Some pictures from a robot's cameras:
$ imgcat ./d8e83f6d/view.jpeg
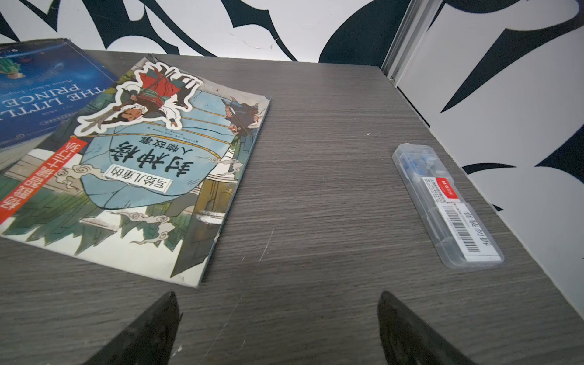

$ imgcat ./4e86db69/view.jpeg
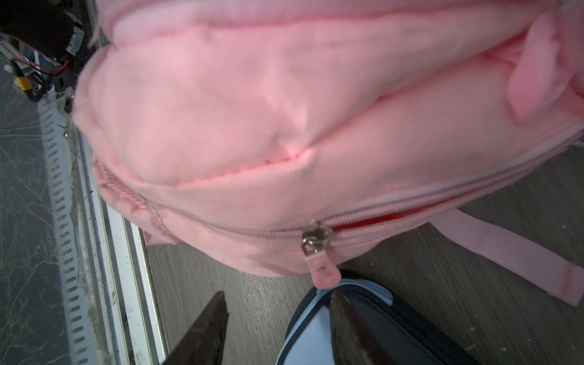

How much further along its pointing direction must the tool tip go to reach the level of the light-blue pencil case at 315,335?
The light-blue pencil case at 315,335 is 2.1 centimeters ahead.
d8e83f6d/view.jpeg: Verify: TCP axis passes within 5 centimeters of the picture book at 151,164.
nope
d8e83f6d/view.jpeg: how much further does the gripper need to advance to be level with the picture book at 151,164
I'd say 12.0 centimeters.
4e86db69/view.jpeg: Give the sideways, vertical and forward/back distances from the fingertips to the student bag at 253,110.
0.7 centimeters left, 7.8 centimeters up and 0.3 centimeters forward in the hand's frame.
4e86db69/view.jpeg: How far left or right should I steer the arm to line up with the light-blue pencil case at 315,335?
Roughly 2.6 centimeters right.
